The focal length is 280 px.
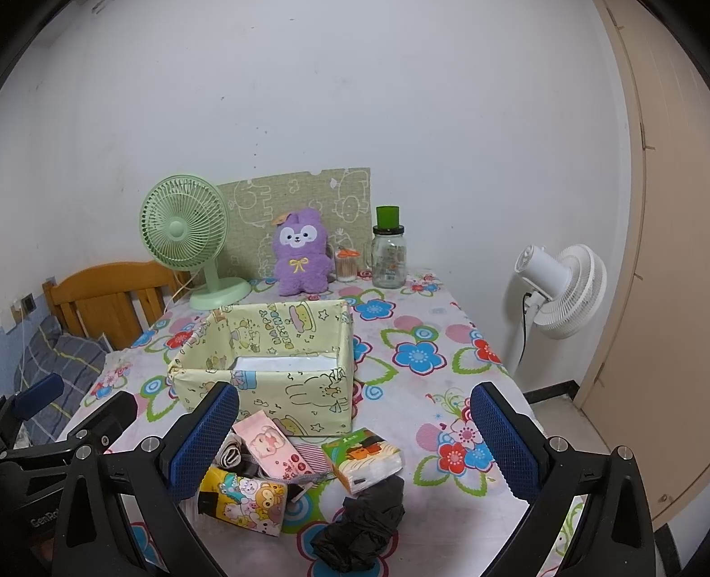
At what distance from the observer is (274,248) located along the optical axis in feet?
2.168

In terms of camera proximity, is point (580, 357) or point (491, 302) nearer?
point (491, 302)

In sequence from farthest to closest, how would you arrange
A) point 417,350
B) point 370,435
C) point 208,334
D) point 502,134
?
point 502,134 > point 417,350 > point 208,334 > point 370,435

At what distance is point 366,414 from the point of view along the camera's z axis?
305mm

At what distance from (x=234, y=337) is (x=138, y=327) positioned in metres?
0.744

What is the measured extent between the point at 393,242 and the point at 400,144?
28.1 cm

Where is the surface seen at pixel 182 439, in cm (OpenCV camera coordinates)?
(-5.3, 4.5, 6.3)

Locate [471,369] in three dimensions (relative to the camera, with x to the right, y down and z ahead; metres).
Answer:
(0.168, 0.114, 0.364)

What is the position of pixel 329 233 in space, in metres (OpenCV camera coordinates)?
(-0.068, -0.149, 0.734)

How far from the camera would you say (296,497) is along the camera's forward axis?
198mm

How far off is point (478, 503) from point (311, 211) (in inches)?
26.95

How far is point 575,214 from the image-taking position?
72.3 centimetres

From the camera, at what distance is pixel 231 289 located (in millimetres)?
650

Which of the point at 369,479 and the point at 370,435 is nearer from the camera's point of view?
the point at 369,479

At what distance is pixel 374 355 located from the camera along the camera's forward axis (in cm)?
41.1

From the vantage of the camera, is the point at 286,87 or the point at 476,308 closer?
the point at 286,87

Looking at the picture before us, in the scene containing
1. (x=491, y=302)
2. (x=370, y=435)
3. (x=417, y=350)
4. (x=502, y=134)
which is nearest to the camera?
(x=370, y=435)

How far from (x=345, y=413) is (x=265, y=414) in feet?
0.270

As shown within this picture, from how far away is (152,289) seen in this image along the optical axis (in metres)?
0.728

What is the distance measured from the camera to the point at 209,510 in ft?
0.493

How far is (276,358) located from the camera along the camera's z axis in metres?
0.396

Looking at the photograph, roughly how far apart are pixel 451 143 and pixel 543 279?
44.1 centimetres

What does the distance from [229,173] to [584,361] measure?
165.1 cm
